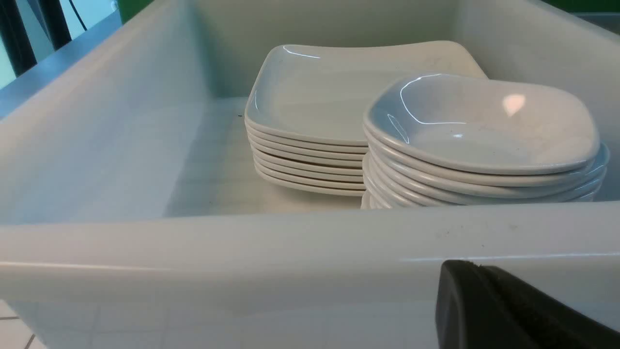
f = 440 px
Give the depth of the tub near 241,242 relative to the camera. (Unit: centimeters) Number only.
14.7
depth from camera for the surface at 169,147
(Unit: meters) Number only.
0.426
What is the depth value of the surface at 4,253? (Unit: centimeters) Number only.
14.6
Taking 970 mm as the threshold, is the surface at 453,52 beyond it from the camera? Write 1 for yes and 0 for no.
0
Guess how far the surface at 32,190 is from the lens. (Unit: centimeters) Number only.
22.8
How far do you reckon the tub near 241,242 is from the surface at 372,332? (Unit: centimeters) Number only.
5.8
